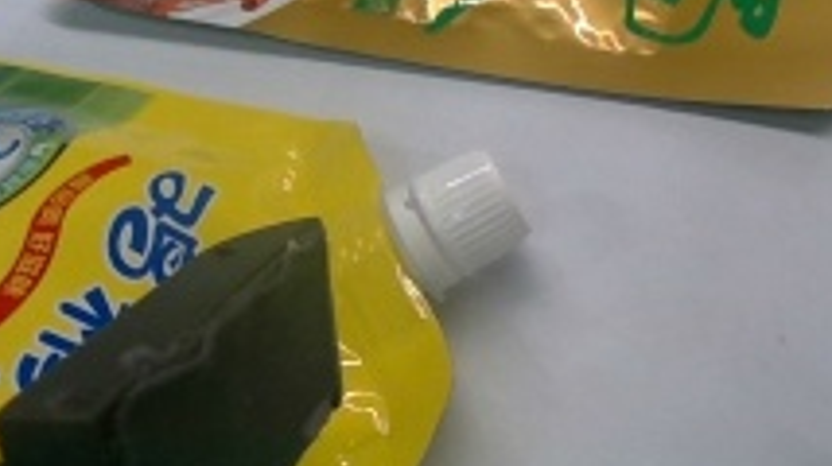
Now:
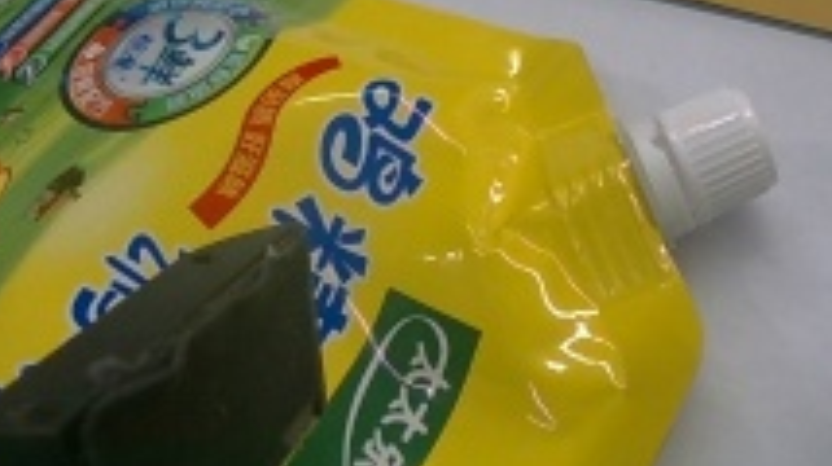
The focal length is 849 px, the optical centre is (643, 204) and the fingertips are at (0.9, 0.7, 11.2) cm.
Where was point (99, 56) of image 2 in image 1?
out of view
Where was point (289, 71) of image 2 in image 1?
[80, 172]
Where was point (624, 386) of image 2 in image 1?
[386, 431]
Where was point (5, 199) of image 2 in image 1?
out of view
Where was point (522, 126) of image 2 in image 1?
[299, 202]
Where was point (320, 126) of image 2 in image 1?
[108, 220]
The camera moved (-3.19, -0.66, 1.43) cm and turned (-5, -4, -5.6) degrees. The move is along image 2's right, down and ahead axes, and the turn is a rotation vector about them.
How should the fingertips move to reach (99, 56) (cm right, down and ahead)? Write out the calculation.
Match in image 1: out of view, so can't triangulate
Depth by eye ≈ 16.7 cm
Right of the camera = (x − centre x) × depth ÷ focal length = (99 − 643) × 16.7 ÷ 849 = -10.7 cm
Down from the camera = (y − centre y) × depth ÷ focal length = (56 − 204) × 16.7 ÷ 849 = -2.9 cm
Offset = (right, down, depth) − fingertips = (-10.7, -2.9, 16.7) − (0.9, 0.7, 11.2) = (-11.6, -3.6, 5.5) cm
Between the fingers? no
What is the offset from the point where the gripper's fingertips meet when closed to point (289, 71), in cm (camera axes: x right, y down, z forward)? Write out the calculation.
Match in image 1: (80, 172)
Lens distortion: small
Without the rotation = (80, 172) rotated by (5, 4, 5.6) degrees = (166, 50)
Disparity in x = 166 − 289 = -123 px
Pixels from centre = 166 − 643 = -477 px
Depth = (focal length × move right − pixels from centre × move ahead) ÷ disparity = (849 × (-3.19) − (-477) × 1.43) ÷ (-123) = (-2708.31 − (-682.11)) ÷ (-123) = -2026.2 ÷ (-123) = 16.5 cm
Right of the camera = (x − centre x) × depth ÷ focal length = (289 − 643) × 16.5 ÷ 849 = -6.9 cm
Down from the camera = (y − centre y) × depth ÷ focal length = (71 − 204) × 16.5 ÷ 849 = -2.6 cm
Offset = (right, down, depth) − fingertips = (-6.9, -2.6, 16.5) − (0.9, 0.7, 11.2) = (-7.8, -3.3, 5.3) cm
Between the fingers? no
